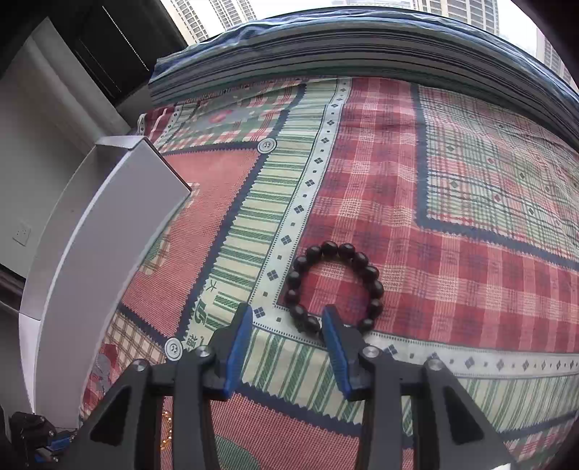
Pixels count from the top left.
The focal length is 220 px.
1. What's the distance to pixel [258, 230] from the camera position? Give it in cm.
20.0
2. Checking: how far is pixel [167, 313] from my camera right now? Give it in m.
0.191
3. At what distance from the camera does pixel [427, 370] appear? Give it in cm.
6.3
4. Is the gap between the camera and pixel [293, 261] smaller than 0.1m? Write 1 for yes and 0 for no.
0
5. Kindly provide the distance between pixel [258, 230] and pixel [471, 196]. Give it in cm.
20.4
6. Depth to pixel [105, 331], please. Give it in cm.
20.4
